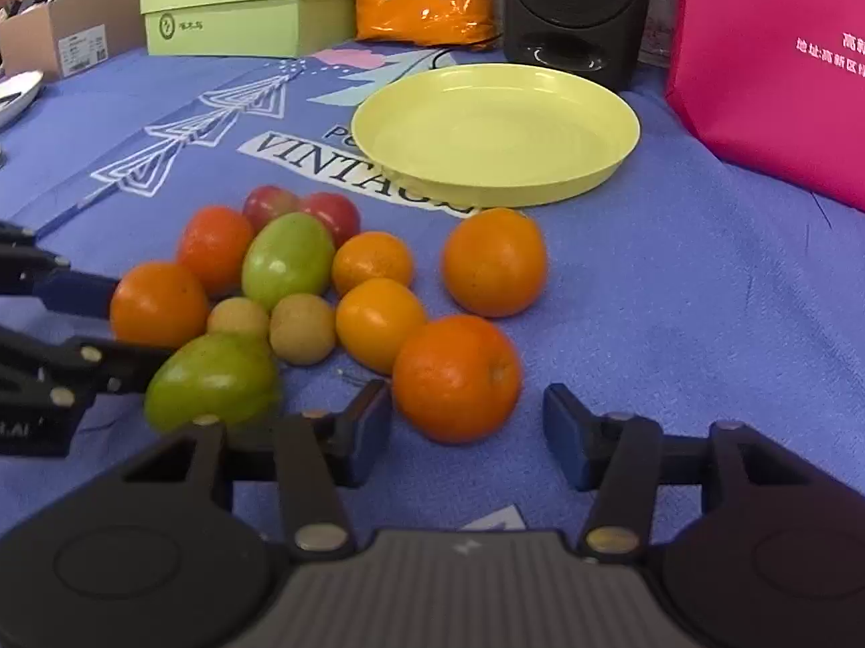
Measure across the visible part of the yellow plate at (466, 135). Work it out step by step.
Real span ≈ 17.8 cm
Edge pixels: (353, 135), (639, 135)
Apparent span = 639 - 353 = 286 px
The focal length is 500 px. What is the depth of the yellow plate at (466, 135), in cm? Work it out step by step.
Depth = focal length · real span / apparent span = 500 · 17.8 / 286 = 31.1 cm
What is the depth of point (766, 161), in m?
0.295
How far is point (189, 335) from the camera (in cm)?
16.7
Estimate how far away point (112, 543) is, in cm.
4.5
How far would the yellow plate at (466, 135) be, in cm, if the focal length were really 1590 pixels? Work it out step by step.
Depth = focal length · real span / apparent span = 1590 · 17.8 / 286 = 99.0 cm
